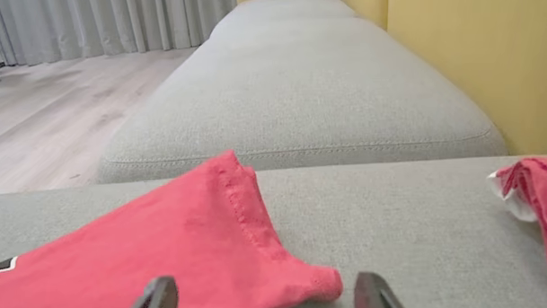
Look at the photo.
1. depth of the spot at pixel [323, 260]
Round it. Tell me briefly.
Somewhere near 25 cm.
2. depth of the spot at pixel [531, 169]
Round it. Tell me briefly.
Somewhere near 23 cm.
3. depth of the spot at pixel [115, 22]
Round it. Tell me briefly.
Somewhere near 365 cm.
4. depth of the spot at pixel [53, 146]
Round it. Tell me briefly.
Somewhere near 172 cm.
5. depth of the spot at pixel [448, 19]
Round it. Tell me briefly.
Somewhere near 90 cm.
